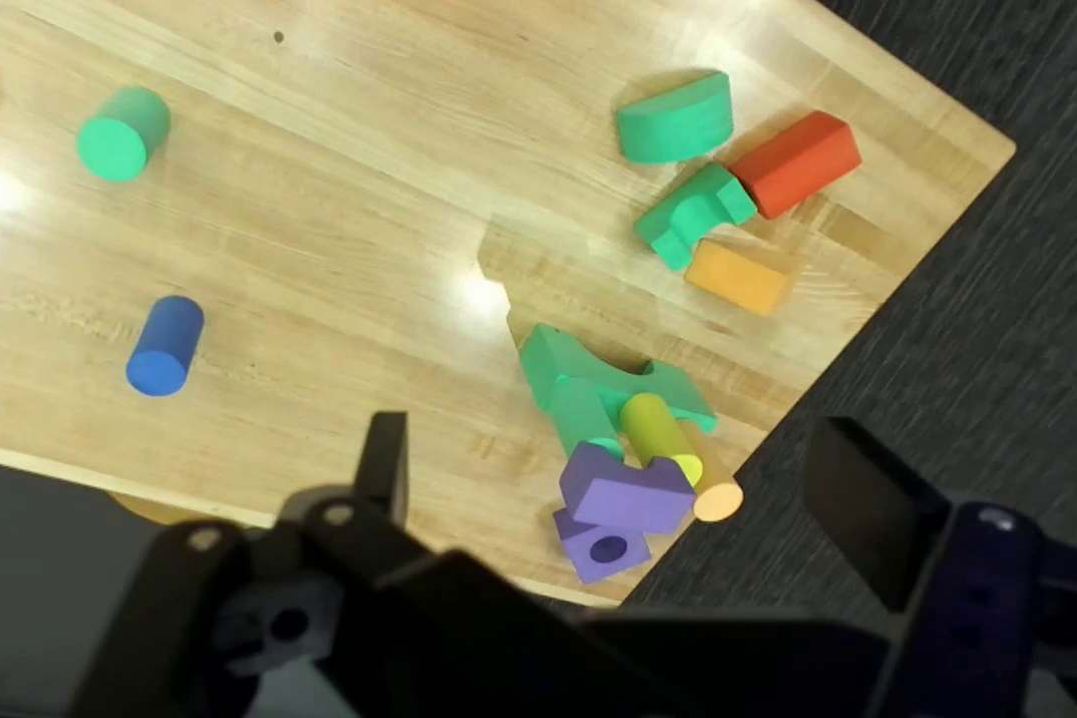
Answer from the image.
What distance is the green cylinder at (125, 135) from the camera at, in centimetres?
40.8 centimetres.
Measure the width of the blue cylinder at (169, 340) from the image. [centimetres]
3.7 centimetres.
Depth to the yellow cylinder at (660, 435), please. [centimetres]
52.8 centimetres.
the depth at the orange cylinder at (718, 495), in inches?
20.9 inches.
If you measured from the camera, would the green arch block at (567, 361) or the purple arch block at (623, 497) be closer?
The purple arch block.
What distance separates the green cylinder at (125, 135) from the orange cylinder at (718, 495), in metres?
0.451 metres.
